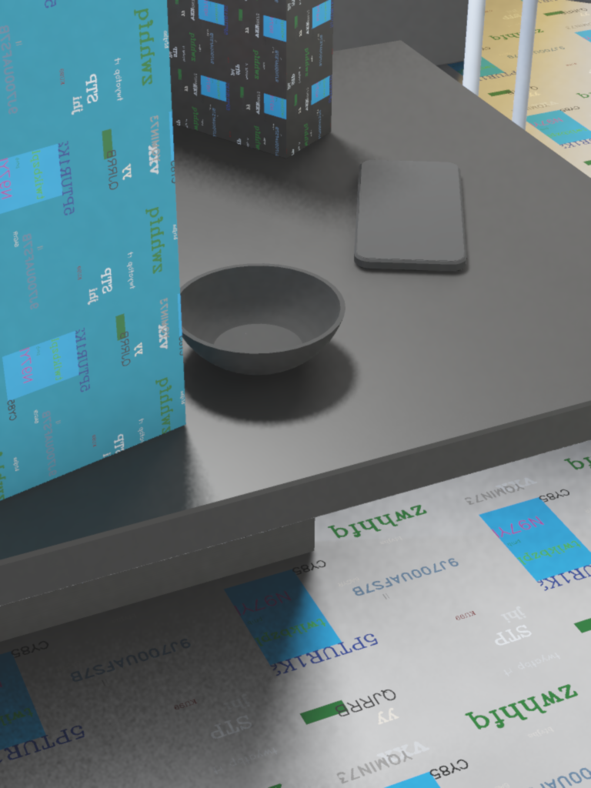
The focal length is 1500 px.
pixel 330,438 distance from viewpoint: 84.7cm
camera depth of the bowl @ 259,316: 94.3cm
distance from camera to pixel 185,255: 102.3cm
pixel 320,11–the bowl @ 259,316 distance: 29.9cm
